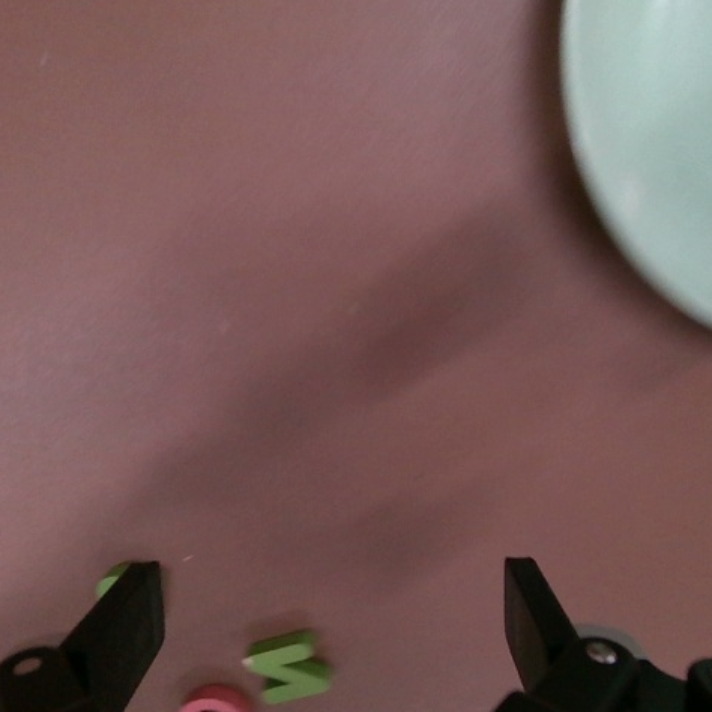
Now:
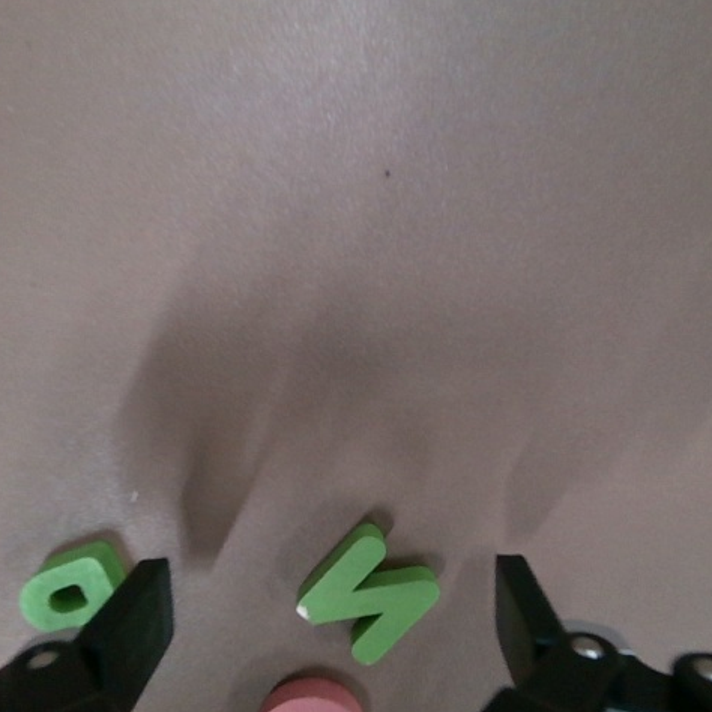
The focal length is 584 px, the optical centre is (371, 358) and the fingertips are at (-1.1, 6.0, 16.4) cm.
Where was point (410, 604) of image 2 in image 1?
[307, 686]
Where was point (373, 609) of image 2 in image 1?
[287, 679]
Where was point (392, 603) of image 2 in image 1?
[298, 681]
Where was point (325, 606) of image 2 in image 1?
[262, 665]
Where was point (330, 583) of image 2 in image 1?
[271, 655]
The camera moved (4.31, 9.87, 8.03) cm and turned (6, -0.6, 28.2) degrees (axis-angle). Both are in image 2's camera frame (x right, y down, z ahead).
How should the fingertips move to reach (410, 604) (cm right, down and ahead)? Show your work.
In image 1: (307, 686)
Lens distortion: small
With the camera's turn undone = (307, 686) rotated by (-6, 0.6, -28.2) degrees = (498, 759)
Shift in y = 759 - 604 = 155 px
Pixels from centre = 759 - 358 = 401 px
Depth = (focal length * move down - pixels from centre * move ahead) / shift = (584 * 9.87 - 401 * 8.03) / 155 = (5764.08 - 3220.03) / 155 = 2544.05 / 155 = 16.4 cm
Right of the camera = (x - centre x) * depth / focal length = (410 - 371) * 16.4 / 584 = 1.1 cm
Down from the camera = (y - centre y) * depth / focal length = (604 - 358) * 16.4 / 584 = 6.9 cm
From the fingertips = (right, down, depth) - fingertips = (1.1, 6.9, 16.4) - (-1.1, 6.0, 16.4) = (2.2, 0.9, 0.0) cm
Between the fingers? maybe
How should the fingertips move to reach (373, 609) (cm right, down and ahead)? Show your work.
In image 1: (287, 679)
Lens distortion: small
With the camera's turn undone = (287, 679) rotated by (-6, 0.6, -28.2) degrees = (475, 762)
Shift in y = 762 - 609 = 153 px
Pixels from centre = 762 - 358 = 404 px
Depth = (focal length * move down - pixels from centre * move ahead) / shift = (584 * 9.87 - 404 * 8.03) / 153 = (5764.08 - 3244.12) / 153 = 2519.96 / 153 = 16.5 cm
Right of the camera = (x - centre x) * depth / focal length = (373 - 371) * 16.5 / 584 = 0.1 cm
Down from the camera = (y - centre y) * depth / focal length = (609 - 358) * 16.5 / 584 = 7.1 cm
From the fingertips = (right, down, depth) - fingertips = (0.1, 7.1, 16.5) - (-1.1, 6.0, 16.4) = (1.2, 1.1, 0.1) cm
Between the fingers? maybe
